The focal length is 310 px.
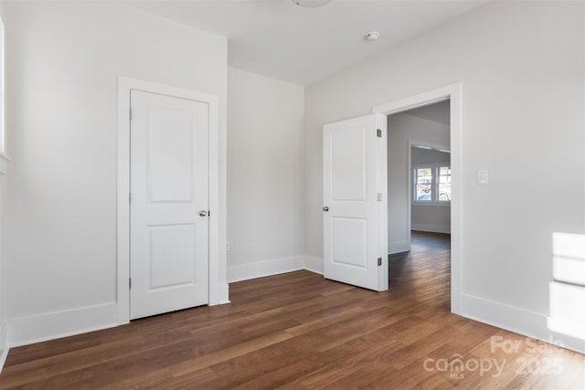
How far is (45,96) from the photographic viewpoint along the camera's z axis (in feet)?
7.77

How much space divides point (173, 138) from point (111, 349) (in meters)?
1.79

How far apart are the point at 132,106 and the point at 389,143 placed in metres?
4.62

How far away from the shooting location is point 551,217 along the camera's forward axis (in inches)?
88.8

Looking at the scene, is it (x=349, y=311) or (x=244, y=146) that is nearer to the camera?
(x=349, y=311)

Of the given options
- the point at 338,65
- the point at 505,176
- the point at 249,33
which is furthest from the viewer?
the point at 338,65

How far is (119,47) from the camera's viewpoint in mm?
2652

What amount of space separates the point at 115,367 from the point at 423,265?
425cm

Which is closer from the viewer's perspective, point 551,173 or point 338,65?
point 551,173

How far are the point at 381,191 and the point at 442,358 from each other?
1.89 meters

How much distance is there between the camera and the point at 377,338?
2314 mm

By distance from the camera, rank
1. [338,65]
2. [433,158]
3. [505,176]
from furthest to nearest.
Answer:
[433,158] → [338,65] → [505,176]

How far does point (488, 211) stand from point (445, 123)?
4819 mm

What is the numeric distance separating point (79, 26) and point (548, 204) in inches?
154

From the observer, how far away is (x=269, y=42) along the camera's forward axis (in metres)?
3.32

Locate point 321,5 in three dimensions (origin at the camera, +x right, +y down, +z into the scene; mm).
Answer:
(229, -1510, 2439)

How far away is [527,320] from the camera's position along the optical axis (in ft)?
7.73

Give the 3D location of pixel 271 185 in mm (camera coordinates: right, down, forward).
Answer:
(-301, -128, 4312)

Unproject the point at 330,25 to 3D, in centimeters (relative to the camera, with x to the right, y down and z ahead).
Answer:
(37, -165, 299)

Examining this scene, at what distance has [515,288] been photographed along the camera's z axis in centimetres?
246

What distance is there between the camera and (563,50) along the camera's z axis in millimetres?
2211

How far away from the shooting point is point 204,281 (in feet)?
10.0

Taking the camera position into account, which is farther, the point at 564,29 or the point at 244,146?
the point at 244,146
